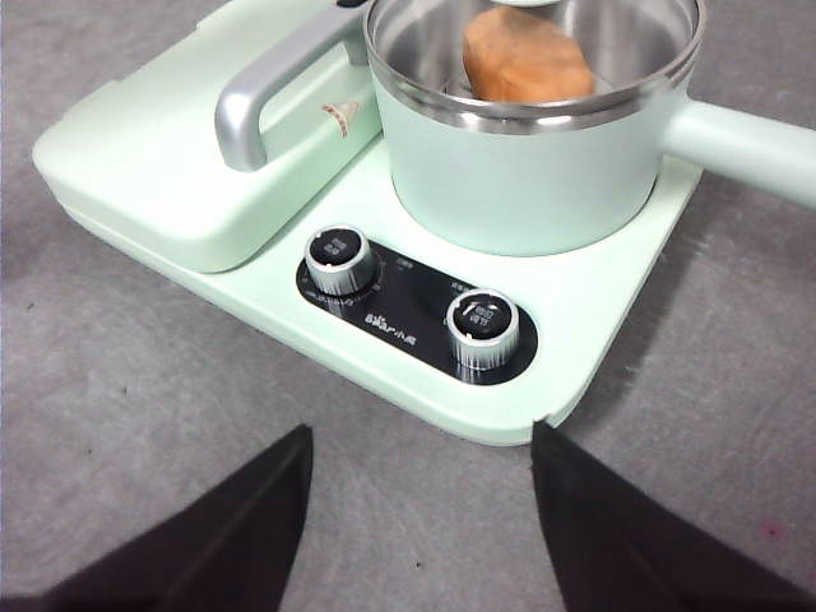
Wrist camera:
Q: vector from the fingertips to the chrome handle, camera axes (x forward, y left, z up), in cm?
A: (17.1, 9.0, 13.3)
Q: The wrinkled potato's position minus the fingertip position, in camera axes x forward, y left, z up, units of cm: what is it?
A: (14.7, -4.6, 14.5)
